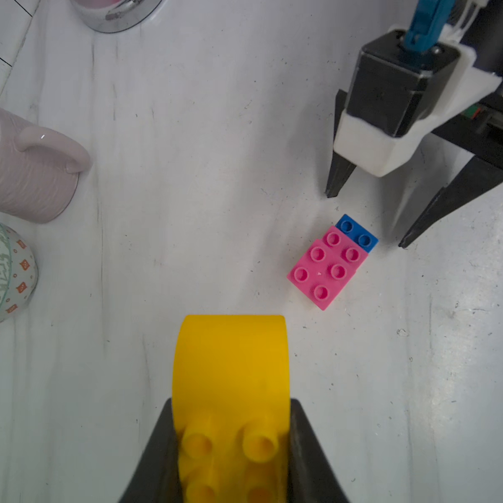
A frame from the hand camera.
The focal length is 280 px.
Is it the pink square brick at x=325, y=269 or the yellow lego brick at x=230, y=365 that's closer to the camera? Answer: The yellow lego brick
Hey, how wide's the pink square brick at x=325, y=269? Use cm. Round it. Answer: 3 cm
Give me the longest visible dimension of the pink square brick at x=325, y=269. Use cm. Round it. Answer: 5 cm
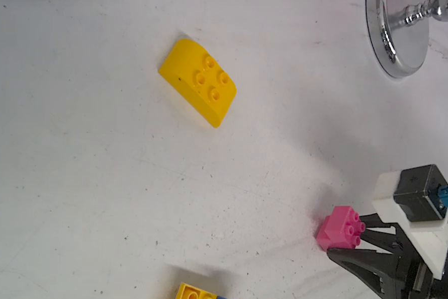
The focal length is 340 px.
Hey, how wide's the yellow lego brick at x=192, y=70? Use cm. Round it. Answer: 4 cm
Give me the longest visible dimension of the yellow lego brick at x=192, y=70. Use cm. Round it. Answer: 6 cm
